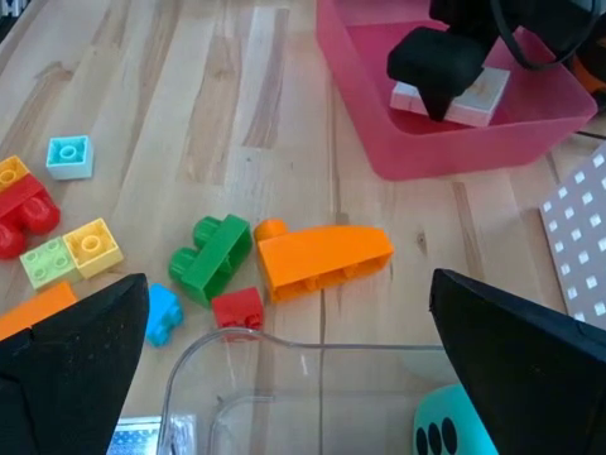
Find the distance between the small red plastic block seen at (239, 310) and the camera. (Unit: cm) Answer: Approx. 27.4cm.
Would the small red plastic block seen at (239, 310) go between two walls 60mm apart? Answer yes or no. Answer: Yes.
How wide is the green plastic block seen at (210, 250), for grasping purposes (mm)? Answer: Approx. 41mm.
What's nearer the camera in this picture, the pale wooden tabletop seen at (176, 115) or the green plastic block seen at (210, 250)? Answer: The green plastic block.
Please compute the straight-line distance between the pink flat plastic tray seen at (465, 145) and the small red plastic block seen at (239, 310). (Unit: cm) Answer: Approx. 22.8cm.
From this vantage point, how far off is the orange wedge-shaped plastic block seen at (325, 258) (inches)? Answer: Approx. 11.7in.
